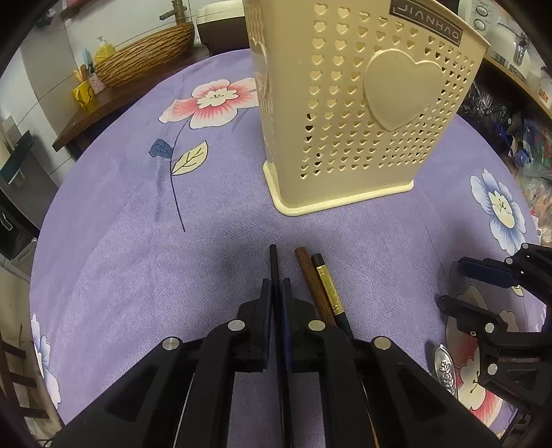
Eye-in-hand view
**Question:** The cream utensil holder at <358, 103> is how far from the camera?
**Answer:** 8.0 cm

**Question:** Please tell me the depth of the black chopstick at <273, 262> as seen from the camera.
**Answer:** 13.3 cm

**Question:** Estimate how far from the lens point <453, 206> is.
**Answer:** 15.6 cm

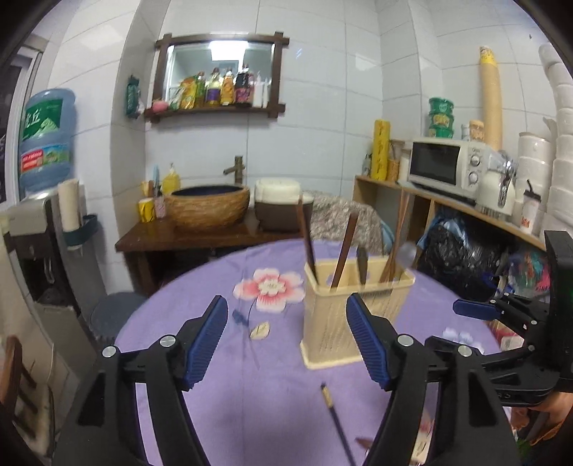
**Question:** The purple flowered worktop at <200, 287> is how far from the camera?
**Answer:** 47.3 cm

**Question:** Please tell me the depth of the utensil holder at <330, 322> as seen from the camera.
**Answer:** 25.9 cm

**Question:** Estimate how far from the lens point <207, 181> is.
**Answer:** 113.1 cm

